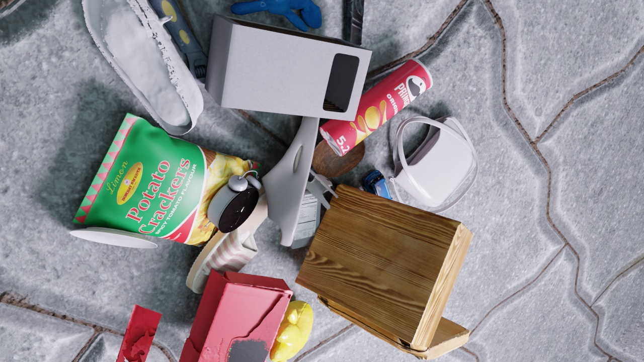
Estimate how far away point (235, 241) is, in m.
0.86
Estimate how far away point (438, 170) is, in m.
0.97
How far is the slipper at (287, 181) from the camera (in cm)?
83.4
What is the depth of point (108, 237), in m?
0.75
